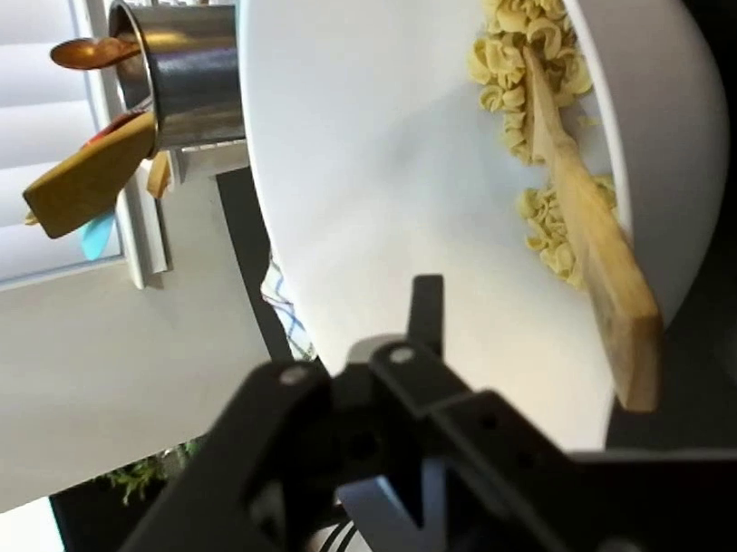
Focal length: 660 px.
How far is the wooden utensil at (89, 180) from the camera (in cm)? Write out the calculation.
Physical span: about 11.8 cm
Endpoints: (37, 220), (154, 132)
Span in pixels = sqrt((154 - 37)^2 + (220 - 132)^2) = 146 px
Distance = focal length * physical span / span in pixels = 660 * 11.8 / 146 = 53.3 cm
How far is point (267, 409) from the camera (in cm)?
10.5
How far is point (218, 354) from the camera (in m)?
1.170
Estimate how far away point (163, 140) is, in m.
0.599
